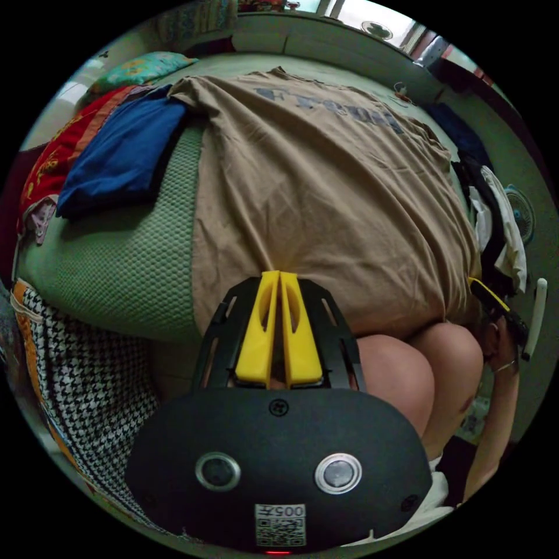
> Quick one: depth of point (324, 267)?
191 millimeters
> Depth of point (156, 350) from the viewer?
578 millimeters
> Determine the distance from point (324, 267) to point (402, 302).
133 millimeters
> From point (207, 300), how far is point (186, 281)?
35 millimeters
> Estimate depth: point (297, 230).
194 millimeters
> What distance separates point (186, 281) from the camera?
177 millimeters
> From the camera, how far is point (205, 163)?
184 millimeters
